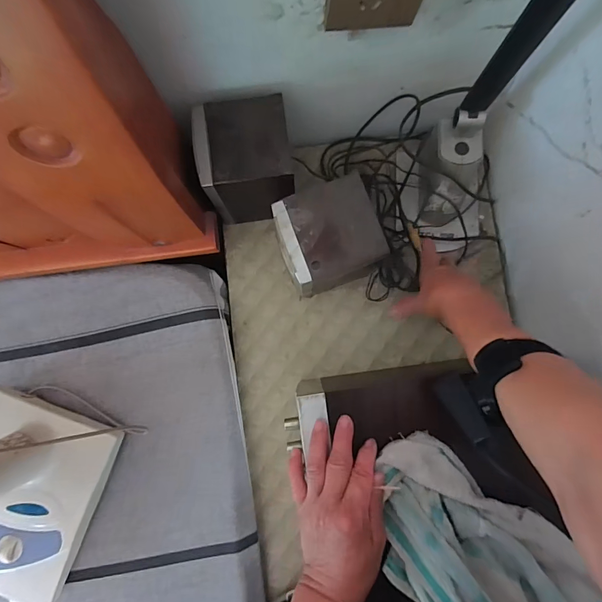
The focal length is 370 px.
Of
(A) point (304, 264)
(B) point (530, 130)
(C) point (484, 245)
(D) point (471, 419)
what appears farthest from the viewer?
(C) point (484, 245)

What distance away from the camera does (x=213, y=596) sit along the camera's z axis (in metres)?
0.471

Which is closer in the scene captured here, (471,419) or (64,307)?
(471,419)

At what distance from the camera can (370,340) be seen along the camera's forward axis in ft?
1.765

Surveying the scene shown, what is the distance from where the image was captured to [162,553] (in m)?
0.475

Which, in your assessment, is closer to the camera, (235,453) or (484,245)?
(235,453)

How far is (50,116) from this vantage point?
0.796ft

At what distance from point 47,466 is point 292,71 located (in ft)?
1.738

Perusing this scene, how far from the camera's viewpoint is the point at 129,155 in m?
0.290

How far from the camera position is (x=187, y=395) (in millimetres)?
482

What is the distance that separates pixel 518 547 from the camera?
330mm

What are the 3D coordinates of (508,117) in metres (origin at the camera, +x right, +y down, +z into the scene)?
(0.275, -0.242, 0.495)

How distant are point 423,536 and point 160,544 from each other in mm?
336

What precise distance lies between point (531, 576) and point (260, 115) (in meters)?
0.527

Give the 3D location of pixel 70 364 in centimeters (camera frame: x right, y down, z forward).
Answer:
(-30.4, 8.3, 49.4)

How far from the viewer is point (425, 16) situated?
363 mm

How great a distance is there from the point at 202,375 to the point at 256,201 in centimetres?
24.6

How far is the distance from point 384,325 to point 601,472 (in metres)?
0.340

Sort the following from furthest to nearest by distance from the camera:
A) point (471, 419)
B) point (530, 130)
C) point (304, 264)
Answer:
point (530, 130) > point (304, 264) > point (471, 419)

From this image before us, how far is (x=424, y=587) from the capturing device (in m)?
0.338

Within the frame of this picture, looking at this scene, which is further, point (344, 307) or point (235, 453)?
point (344, 307)

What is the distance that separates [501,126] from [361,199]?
0.261 meters

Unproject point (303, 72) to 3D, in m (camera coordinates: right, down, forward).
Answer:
(0.003, -0.262, 0.430)
